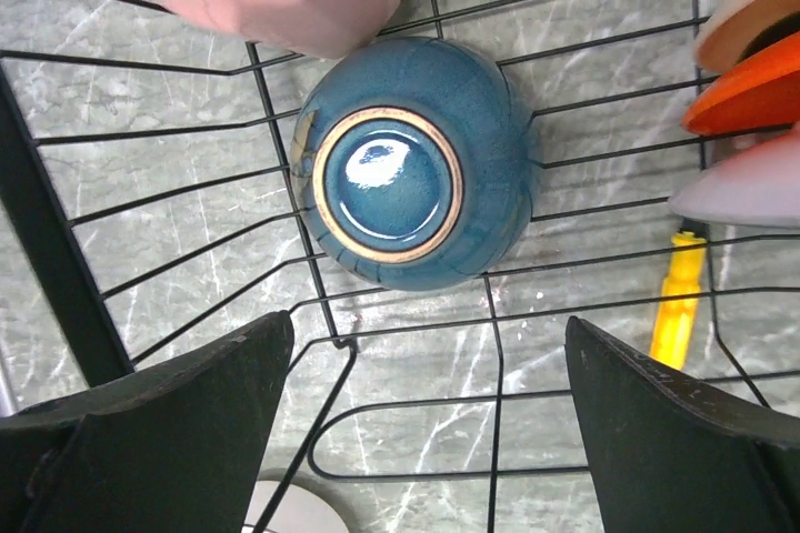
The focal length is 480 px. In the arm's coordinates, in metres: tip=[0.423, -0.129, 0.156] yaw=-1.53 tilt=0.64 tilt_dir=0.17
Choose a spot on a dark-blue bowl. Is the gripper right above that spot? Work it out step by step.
Dark-blue bowl: pixel (418, 147)
Spot straight below the gripper: (447, 276)
Error right in the picture ≈ -0.010 m
Error up in the picture ≈ 0.053 m
Picture right, in the arm's axes = (cos(yaw), sin(yaw)) = (cos(-1.53), sin(-1.53)) = (0.041, -0.999)
Picture up, in the arm's axes = (-sin(yaw), cos(yaw)) = (0.999, 0.041)
Move = error right · picture right + error up · picture up = -0.010 · (0.041, -0.999) + 0.053 · (0.999, 0.041) = (0.053, 0.012) m
Target = tip + move = (0.423, -0.129) + (0.053, 0.012) = (0.476, -0.117) m
Length of the move = √(0.053² + 0.012²) = 0.054 m
Lined up (within 0.02 m)? 0.054 ≥ 0.02, so no
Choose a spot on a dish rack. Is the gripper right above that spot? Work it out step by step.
Dish rack: pixel (45, 227)
Spot straight below the gripper: (447, 276)
Error right in the picture ≈ -0.120 m
Error up in the picture ≈ 0.029 m
Picture right, in the arm's axes = (cos(yaw), sin(yaw)) = (cos(-1.53), sin(-1.53)) = (0.041, -0.999)
Picture up, in the arm's axes = (-sin(yaw), cos(yaw)) = (0.999, 0.041)
Move = error right · picture right + error up · picture up = -0.120 · (0.041, -0.999) + 0.029 · (0.999, 0.041) = (0.024, 0.121) m
Target = tip + move = (0.423, -0.129) + (0.024, 0.121) = (0.447, -0.008) m
Length of the move = √(0.024² + 0.121²) = 0.123 m
Lined up (within 0.02 m)? 0.123 ≥ 0.02, so no
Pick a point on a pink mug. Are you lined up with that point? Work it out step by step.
Pink mug: pixel (319, 28)
Spot straight below the gripper: (447, 276)
Error right in the picture ≈ -0.050 m
Error up in the picture ≈ 0.098 m
Picture right, in the arm's axes = (cos(yaw), sin(yaw)) = (cos(-1.53), sin(-1.53)) = (0.041, -0.999)
Picture up, in the arm's axes = (-sin(yaw), cos(yaw)) = (0.999, 0.041)
Move = error right · picture right + error up · picture up = -0.050 · (0.041, -0.999) + 0.098 · (0.999, 0.041) = (0.096, 0.054) m
Target = tip + move = (0.423, -0.129) + (0.096, 0.054) = (0.519, -0.075) m
Length of the move = √(0.096² + 0.054²) = 0.110 m
Lined up (within 0.02 m)? 0.110 ≥ 0.02, so no
